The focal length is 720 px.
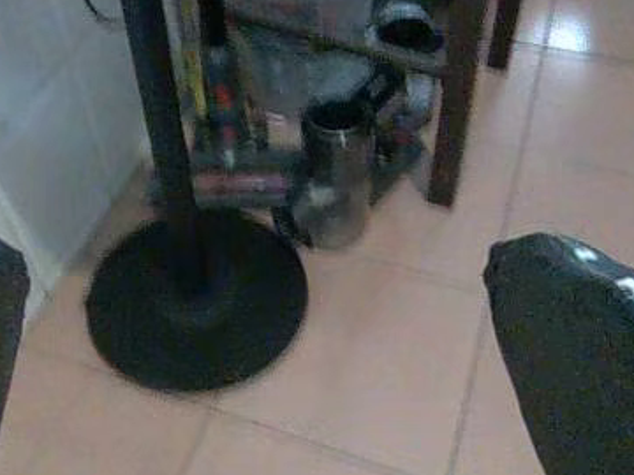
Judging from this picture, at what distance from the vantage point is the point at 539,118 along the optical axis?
3.775ft

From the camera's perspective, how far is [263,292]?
36.03 inches

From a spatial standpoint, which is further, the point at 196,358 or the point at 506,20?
the point at 506,20

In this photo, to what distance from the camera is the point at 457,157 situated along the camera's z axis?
963 mm

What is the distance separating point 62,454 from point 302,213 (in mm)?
414

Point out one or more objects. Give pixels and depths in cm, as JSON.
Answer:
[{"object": "metal cup", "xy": [337, 168], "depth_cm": 89.2}]

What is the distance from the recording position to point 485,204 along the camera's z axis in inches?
40.88

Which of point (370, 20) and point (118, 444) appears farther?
point (370, 20)

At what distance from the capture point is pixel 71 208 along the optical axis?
932 mm

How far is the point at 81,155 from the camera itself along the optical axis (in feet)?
3.028

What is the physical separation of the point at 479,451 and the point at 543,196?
0.398 metres

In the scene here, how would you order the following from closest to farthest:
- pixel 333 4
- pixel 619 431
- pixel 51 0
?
pixel 619 431 < pixel 51 0 < pixel 333 4

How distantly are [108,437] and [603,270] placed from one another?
0.826m

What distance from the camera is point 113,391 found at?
858mm

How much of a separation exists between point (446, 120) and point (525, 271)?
851 mm

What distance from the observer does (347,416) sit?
2.774ft

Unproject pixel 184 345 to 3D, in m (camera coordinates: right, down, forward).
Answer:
(-0.164, 0.133, 0.872)

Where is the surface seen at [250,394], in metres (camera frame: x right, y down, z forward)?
(-0.080, 0.189, 0.859)
